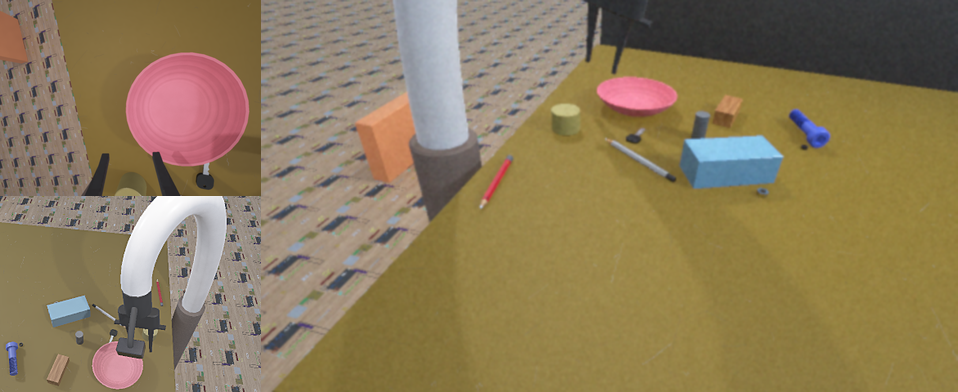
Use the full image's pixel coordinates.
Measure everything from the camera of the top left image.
Find the depth of the point at [30, 42]. I need it in inches. No need to be exact. 41 in
What depth would a depth sensor at the camera report for the bowl @ [187, 109]? I need it in inches. No need to be exact. 7 in
Work out which of the cylinder @ [131, 185] and the point at [14, 170] is closer to the camera. the cylinder @ [131, 185]
Please compute the straight-line distance between the cylinder @ [131, 185] and the point at [85, 187]. I need it in inches. No need to be exact. 47 in
How far is the point at [38, 60] from where the picture was taken? I need it in inches. No need to be exact. 41 in
Of the two, the key @ [205, 178] and the point at [85, 187], which is closest to the camera? the key @ [205, 178]
